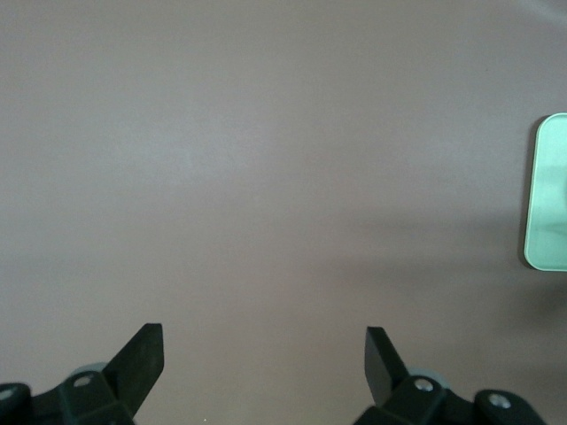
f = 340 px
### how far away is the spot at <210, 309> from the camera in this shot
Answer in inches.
The depth is 24.7 inches.

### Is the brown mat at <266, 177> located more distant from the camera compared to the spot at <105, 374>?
yep

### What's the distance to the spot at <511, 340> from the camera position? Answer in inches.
I'd say 24.0 inches.

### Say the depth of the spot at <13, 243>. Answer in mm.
631 millimeters from the camera.

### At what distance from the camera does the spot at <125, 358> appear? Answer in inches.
That's 4.7 inches.

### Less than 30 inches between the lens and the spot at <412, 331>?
yep

